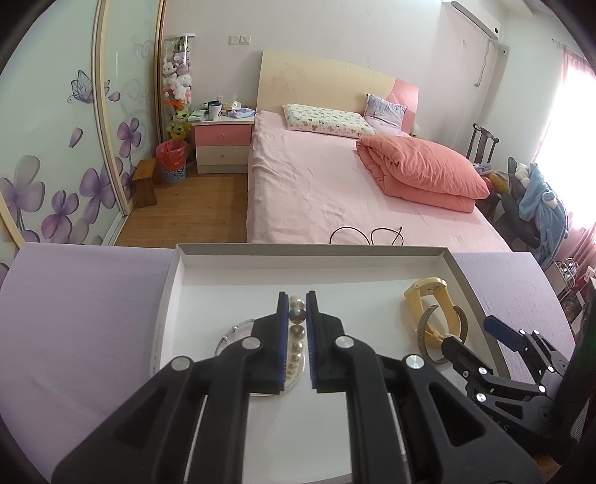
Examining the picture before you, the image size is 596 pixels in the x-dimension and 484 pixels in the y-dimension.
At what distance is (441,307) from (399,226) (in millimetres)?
718

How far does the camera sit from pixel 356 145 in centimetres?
135.0

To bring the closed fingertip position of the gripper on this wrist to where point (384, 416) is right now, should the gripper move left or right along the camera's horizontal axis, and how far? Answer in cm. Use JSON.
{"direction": "right", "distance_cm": 2.2}

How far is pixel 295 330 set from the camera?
121mm

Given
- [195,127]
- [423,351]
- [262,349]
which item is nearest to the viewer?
[262,349]

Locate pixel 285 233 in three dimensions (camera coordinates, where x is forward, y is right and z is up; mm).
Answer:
(726, -36, 30)

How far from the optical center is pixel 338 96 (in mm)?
1643

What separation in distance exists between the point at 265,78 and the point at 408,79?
1.36 meters

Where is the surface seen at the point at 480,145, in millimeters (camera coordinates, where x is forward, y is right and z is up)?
(1661, 1927, 1027)

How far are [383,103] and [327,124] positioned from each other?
2.199 ft

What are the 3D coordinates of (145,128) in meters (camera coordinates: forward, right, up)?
(1.338, -1.186, 0.896)

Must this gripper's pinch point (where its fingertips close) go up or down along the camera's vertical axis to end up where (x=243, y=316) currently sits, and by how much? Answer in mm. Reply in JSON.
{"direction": "down", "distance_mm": 31}

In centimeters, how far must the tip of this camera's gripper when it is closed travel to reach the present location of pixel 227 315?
9.3

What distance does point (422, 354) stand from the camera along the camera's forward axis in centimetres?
17.7

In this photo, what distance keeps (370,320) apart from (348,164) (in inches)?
44.18

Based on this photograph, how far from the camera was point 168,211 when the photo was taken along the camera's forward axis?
1338mm

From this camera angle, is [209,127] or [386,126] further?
[386,126]

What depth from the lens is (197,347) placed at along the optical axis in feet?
0.54

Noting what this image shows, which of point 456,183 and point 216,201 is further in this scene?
point 216,201

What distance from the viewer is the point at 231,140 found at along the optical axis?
1546 mm

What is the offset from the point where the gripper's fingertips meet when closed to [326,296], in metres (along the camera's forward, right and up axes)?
(0.094, 0.030, -0.019)

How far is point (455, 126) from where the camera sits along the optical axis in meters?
1.97

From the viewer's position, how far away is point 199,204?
56.15 inches

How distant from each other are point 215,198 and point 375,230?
1.12m

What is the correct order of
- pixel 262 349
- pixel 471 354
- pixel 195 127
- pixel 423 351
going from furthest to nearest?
pixel 195 127, pixel 423 351, pixel 471 354, pixel 262 349

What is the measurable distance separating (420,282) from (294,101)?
187.6 cm

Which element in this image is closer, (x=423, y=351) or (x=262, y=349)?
(x=262, y=349)
